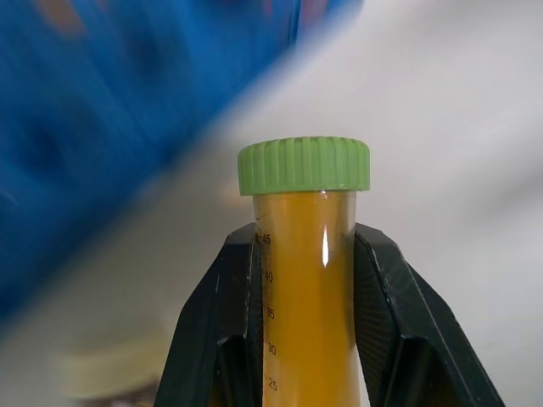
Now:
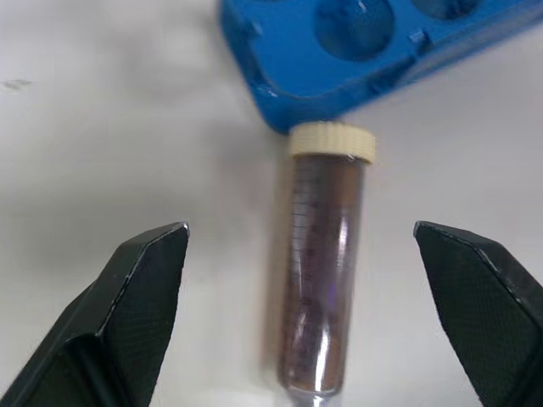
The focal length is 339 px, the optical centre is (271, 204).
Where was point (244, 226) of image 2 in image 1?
out of view
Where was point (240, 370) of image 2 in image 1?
out of view
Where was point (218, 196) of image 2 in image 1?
out of view
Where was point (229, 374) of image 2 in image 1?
out of view
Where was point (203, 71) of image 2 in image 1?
out of view
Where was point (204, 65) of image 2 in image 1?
out of view
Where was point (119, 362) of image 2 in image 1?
on the gripper
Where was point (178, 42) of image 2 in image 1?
out of view
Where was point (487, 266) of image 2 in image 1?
on the gripper
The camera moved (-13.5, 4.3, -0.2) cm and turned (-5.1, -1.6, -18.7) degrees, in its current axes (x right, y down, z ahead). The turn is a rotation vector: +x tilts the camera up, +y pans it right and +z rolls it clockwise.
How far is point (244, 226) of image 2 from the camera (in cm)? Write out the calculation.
In image 1: out of view, so can't triangulate
Depth by eye ≈ 15.5 cm
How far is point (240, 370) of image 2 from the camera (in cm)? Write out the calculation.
In image 1: out of view, so can't triangulate
Depth by eye ≈ 15.1 cm
